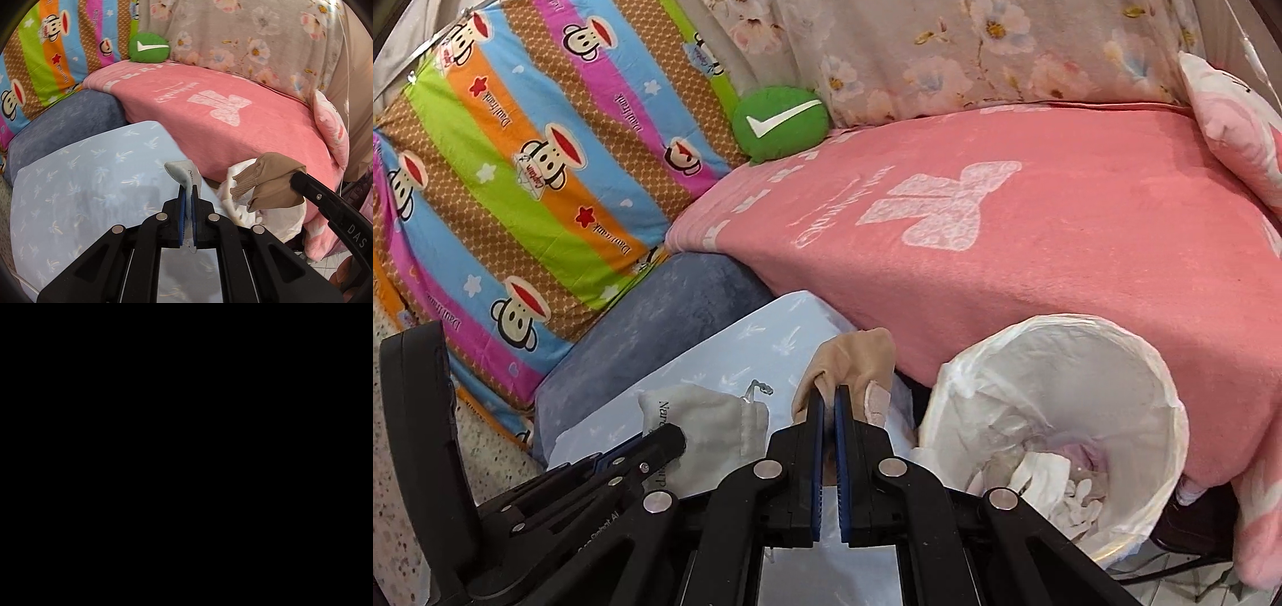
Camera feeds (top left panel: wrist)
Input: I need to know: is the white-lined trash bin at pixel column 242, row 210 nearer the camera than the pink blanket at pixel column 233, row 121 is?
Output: yep
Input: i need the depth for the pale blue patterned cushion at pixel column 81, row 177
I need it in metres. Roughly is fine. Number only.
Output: 0.29
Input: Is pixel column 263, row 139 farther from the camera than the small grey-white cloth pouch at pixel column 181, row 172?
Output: yep
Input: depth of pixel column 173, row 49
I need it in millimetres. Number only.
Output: 959
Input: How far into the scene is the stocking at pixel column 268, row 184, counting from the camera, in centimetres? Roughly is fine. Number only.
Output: 14
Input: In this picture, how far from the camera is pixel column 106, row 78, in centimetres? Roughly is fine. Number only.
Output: 67
